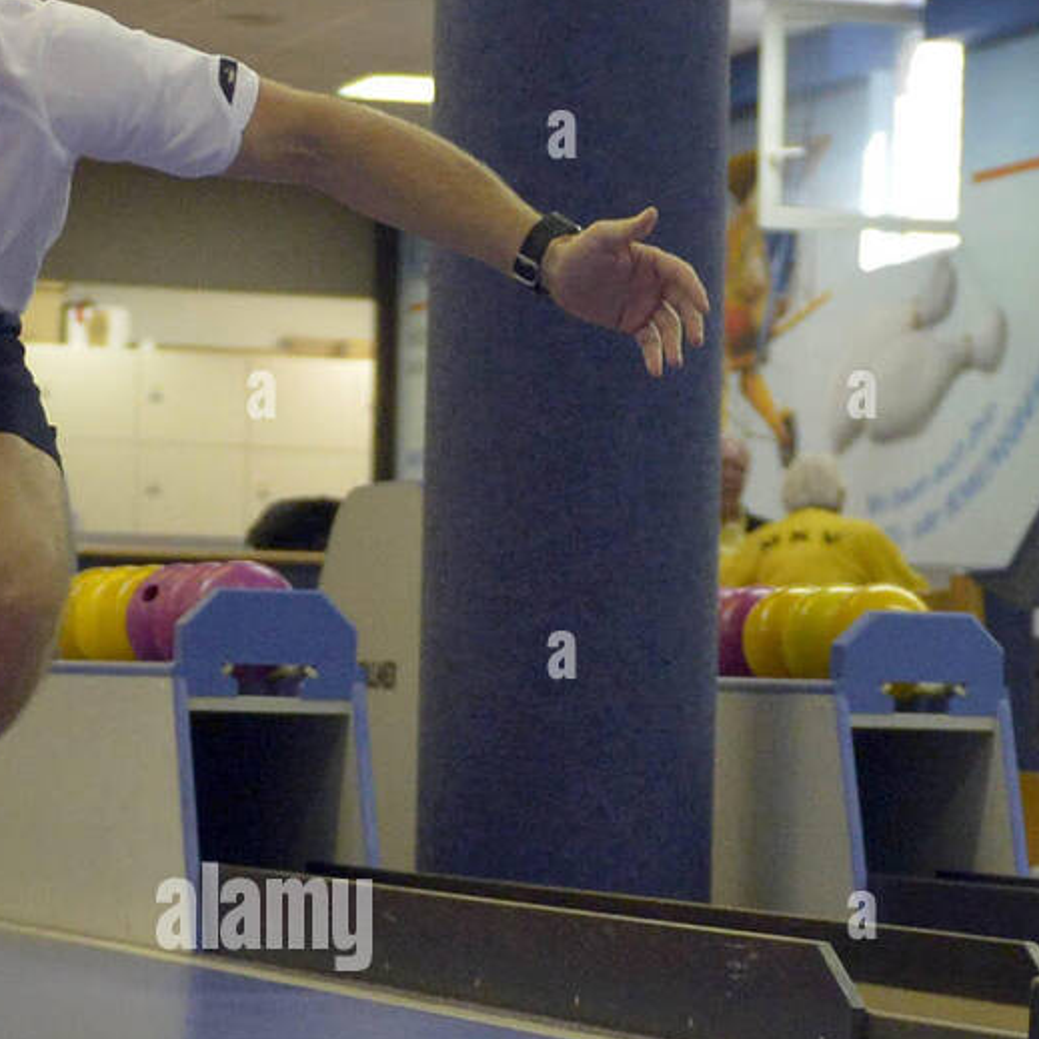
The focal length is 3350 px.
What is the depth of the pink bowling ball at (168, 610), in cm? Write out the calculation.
Endpoints: (186, 563), (138, 660)
True size ≈ 20.5 cm
Apparent size = √((186 − 138)² + (660 − 563)²) = 108 px
Depth = focal length × true size ÷ apparent size = 3350 × 20.5 ÷ 108 = 635.9 cm
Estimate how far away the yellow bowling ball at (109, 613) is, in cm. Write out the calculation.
Endpoints: (111, 566), (111, 662)
True size ≈ 19.3 cm
Apparent size = 662 − 566 = 96 px
Depth = focal length × true size ÷ apparent size = 3350 × 19.3 ÷ 96 = 673.5 cm
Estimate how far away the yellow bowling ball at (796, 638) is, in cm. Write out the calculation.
Endpoints: (743, 629), (837, 629)
True size ≈ 17.5 cm
Apparent size = 837 − 743 = 94 px
Depth = focal length × true size ÷ apparent size = 3350 × 17.5 ÷ 94 = 623.7 cm
